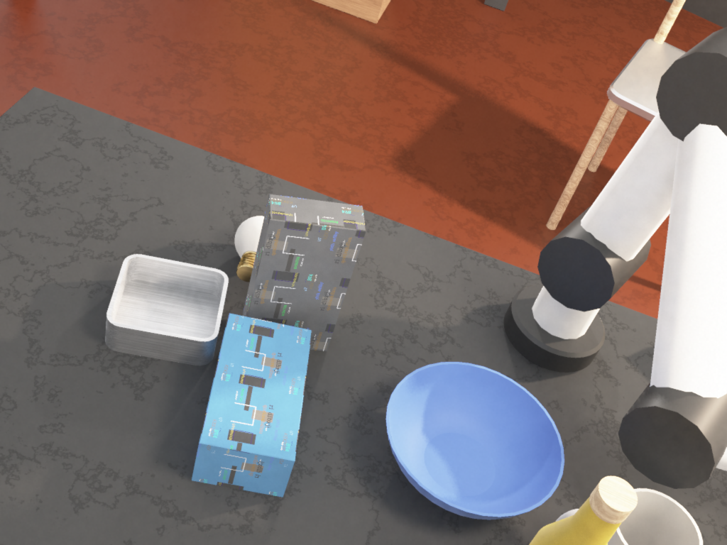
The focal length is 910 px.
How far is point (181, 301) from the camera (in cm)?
100.7
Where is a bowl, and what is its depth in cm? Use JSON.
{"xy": [474, 441], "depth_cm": 96.5}
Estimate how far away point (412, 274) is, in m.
1.136
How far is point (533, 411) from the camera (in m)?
0.957
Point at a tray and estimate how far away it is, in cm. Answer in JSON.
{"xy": [166, 310], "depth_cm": 99.3}
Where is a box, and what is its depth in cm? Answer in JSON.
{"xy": [304, 264], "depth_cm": 91.3}
